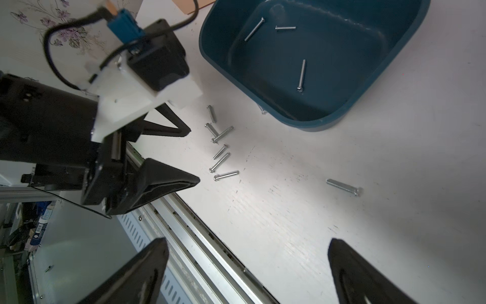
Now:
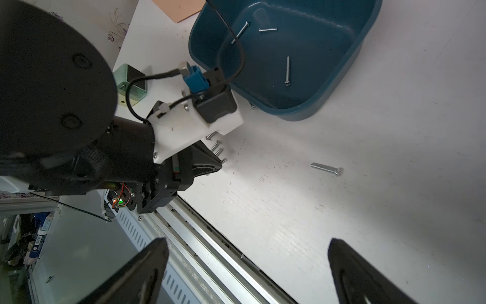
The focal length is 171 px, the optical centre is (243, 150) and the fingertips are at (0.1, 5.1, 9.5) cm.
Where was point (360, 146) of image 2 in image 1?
[384, 166]
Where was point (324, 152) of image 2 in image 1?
[342, 168]
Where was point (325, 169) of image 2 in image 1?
[343, 187]
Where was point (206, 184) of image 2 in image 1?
[211, 190]
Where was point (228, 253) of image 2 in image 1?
[230, 264]
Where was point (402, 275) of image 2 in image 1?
out of view
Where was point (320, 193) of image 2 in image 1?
[335, 213]
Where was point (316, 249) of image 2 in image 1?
[327, 273]
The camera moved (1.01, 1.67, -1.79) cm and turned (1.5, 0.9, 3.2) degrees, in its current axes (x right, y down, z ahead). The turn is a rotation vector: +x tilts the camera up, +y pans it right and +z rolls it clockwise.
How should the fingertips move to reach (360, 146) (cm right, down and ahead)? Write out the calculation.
In image 1: (384, 166)
Lens distortion: small
With the camera's turn undone = (384, 166) rotated by (-1.5, -0.9, -3.2) degrees = (381, 163)
Disparity in x = 381 - 360 = 21 px
Pixels from centre = 381 - 243 = 138 px
Depth = (focal length * move right - pixels from centre * move ahead) / disparity = (171 * 1.01 - 138 * (-1.79)) / 21 = (172.71 - (-247.02)) / 21 = 419.73 / 21 = 20.0 cm
Right of the camera = (x - centre x) * depth / focal length = (360 - 243) * 20.0 / 171 = 13.7 cm
Down from the camera = (y - centre y) * depth / focal length = (146 - 150) * 20.0 / 171 = -0.5 cm
From the fingertips = (right, down, depth) - fingertips = (13.7, -0.5, 20.0) - (0.1, 5.1, 9.5) = (13.6, -5.6, 10.5) cm
Would closing now pinch that exact spot? no
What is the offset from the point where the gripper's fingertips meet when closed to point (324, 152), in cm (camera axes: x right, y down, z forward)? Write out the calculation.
In image 1: (342, 168)
Lens distortion: small
With the camera's turn undone = (342, 168) rotated by (-1.5, -0.9, -3.2) degrees = (340, 167)
Disparity in x = 340 - 324 = 16 px
Pixels from centre = 340 - 243 = 97 px
Depth = (focal length * move right - pixels from centre * move ahead) / disparity = (171 * 1.01 - 97 * (-1.79)) / 16 = (172.71 - (-173.63)) / 16 = 346.34 / 16 = 21.6 cm
Right of the camera ≈ 10.3 cm
Down from the camera ≈ 0.1 cm
From the fingertips = (right, down, depth) - fingertips = (10.3, 0.1, 21.6) - (0.1, 5.1, 9.5) = (10.2, -5.0, 12.1) cm
Would closing now pinch that exact spot? no
